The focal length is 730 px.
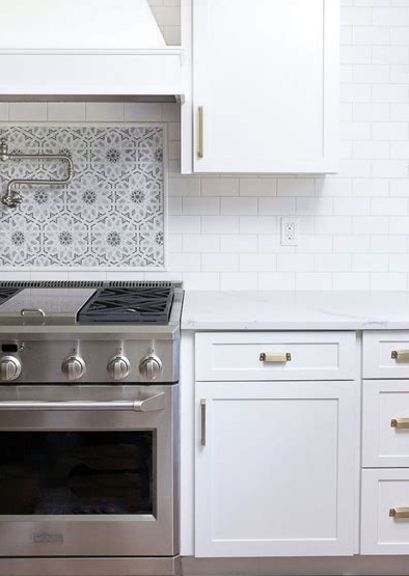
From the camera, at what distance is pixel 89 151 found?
9.58 feet

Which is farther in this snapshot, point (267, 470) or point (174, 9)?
point (174, 9)

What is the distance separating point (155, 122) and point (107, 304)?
2.78 ft

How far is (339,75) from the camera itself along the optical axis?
9.48 feet

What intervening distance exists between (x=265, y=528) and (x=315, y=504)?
0.59 feet

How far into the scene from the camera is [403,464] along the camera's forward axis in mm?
2411

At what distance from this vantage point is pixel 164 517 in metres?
2.31

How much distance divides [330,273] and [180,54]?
3.64 ft

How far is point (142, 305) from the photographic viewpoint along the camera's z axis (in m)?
2.47

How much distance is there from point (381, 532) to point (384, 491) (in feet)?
0.46

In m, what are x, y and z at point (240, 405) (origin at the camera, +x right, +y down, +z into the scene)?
(0.12, 0.38, 2.37)

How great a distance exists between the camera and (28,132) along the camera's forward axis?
290 cm

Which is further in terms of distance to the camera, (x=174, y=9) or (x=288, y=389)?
(x=174, y=9)

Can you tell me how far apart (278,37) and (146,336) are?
118cm

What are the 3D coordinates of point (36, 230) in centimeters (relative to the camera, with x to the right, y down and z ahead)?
(-68, -23, 295)

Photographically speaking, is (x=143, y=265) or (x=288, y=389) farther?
(x=143, y=265)

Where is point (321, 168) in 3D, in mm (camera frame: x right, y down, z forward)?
(420, -430, 2645)

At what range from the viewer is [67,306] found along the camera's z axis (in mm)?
2417

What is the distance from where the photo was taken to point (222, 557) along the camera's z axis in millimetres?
2463

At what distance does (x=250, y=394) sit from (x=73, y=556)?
0.75 meters

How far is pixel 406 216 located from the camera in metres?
3.00
